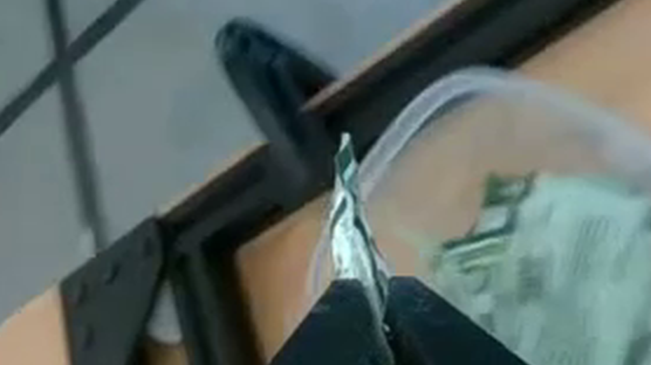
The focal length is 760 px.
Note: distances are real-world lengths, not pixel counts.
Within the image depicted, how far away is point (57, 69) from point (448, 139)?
1.77m

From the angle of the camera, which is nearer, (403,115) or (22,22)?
(403,115)

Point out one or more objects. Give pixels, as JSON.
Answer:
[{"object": "thin sachet", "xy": [347, 223]}]

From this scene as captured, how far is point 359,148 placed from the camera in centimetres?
25.6

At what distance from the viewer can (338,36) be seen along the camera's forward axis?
4.484ft

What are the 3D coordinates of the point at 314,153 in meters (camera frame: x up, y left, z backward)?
(0.010, 0.004, -0.250)

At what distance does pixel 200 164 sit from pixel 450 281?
128.3 cm

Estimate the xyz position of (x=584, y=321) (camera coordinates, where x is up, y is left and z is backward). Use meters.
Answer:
(-0.034, -0.063, -0.187)

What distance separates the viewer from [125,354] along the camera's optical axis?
11.06 inches

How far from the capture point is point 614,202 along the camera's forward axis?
19.1 centimetres

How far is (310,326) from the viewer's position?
87mm

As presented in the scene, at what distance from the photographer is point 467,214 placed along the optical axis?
0.771 ft

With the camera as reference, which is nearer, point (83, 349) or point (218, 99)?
point (83, 349)

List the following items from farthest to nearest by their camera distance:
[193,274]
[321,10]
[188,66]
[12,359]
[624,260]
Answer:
[188,66], [321,10], [12,359], [193,274], [624,260]

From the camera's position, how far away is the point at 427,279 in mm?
227

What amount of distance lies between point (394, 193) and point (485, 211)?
0.123 ft

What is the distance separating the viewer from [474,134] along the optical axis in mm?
245

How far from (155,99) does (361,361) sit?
157.7cm
